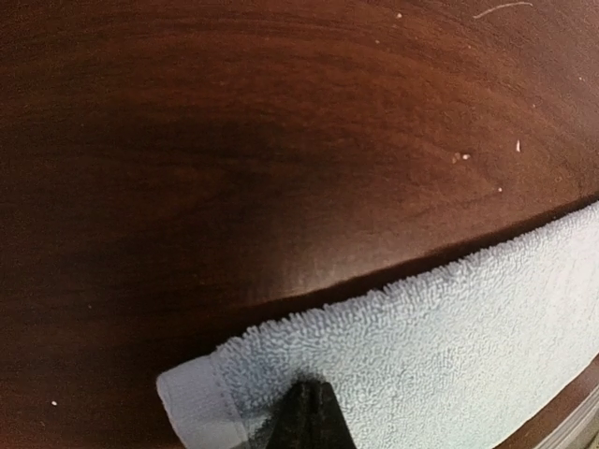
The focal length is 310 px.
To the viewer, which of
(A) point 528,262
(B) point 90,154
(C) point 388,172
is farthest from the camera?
(A) point 528,262

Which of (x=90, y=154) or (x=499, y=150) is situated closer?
(x=90, y=154)

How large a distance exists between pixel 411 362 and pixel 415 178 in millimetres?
65

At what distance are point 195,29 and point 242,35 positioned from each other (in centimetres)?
1.2

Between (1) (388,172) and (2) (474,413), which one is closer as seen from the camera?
(1) (388,172)

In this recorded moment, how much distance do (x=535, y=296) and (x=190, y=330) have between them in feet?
0.503

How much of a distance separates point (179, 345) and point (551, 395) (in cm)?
26.8

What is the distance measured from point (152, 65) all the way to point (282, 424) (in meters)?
0.094

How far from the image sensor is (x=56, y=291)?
6.5 cm

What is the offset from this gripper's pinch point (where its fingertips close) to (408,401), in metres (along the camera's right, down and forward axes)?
(0.039, 0.013, 0.015)

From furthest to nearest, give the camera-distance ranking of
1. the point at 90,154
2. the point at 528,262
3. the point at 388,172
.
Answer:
the point at 528,262 > the point at 388,172 > the point at 90,154

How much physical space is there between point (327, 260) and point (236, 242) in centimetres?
2.6

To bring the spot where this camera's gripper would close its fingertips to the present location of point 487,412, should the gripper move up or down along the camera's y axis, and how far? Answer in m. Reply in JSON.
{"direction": "down", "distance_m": 0.047}

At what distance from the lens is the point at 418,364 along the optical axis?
0.344 ft

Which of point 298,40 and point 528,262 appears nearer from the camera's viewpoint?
point 298,40

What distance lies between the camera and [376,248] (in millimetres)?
92

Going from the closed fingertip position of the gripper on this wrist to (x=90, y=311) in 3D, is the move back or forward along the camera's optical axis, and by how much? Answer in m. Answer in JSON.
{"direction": "back", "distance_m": 0.024}

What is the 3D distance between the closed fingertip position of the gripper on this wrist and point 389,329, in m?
0.034

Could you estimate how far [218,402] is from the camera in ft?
0.267

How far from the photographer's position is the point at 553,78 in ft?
0.355

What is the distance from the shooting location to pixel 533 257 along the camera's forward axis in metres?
0.120

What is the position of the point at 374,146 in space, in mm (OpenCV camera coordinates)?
(19, -25, 85)

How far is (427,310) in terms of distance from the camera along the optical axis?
0.101 m

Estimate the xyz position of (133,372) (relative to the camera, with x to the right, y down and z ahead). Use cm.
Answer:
(-5.1, 4.0, 7.6)

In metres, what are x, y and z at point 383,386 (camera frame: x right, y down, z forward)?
(0.027, 0.054, 0.101)

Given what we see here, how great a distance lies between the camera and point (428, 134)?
90mm

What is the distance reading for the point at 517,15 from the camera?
0.308ft
